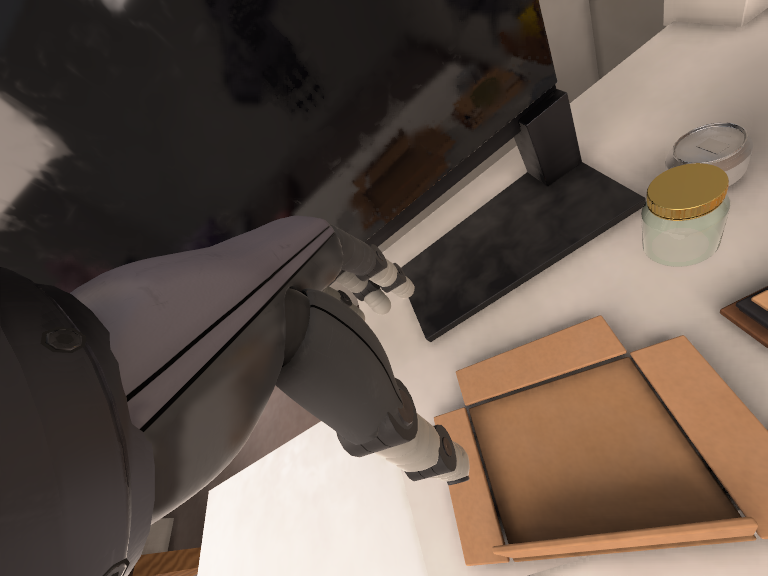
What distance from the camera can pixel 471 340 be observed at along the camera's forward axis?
0.47 m

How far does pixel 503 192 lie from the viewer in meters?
0.54

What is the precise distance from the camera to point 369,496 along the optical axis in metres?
0.46

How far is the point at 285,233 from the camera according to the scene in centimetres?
9.3

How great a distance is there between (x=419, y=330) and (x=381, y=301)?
0.35 m

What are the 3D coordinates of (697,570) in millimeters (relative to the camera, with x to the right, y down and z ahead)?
(268, 242, 255)

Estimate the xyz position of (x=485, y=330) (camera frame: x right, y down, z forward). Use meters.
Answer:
(0.156, 0.065, 0.459)

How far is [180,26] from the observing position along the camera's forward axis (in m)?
0.28

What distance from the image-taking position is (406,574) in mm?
384

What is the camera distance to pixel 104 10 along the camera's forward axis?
25.8cm

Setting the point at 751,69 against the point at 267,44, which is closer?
the point at 267,44

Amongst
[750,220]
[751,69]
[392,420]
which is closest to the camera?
[392,420]

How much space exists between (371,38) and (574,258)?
0.38 metres

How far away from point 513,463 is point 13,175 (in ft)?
2.12

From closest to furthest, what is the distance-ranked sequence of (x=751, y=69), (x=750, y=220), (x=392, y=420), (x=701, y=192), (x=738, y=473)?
(x=392, y=420), (x=738, y=473), (x=701, y=192), (x=750, y=220), (x=751, y=69)

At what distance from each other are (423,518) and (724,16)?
84.1cm

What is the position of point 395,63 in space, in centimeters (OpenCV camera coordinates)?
(1.3, -25.3, 33.6)

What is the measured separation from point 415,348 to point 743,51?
24.94 inches

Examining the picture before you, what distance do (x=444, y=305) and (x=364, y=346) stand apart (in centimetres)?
44.0

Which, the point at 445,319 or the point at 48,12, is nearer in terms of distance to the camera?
the point at 48,12

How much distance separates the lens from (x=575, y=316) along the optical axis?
39.2cm

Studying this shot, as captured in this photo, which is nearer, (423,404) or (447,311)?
(423,404)

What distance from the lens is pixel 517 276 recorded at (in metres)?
0.45
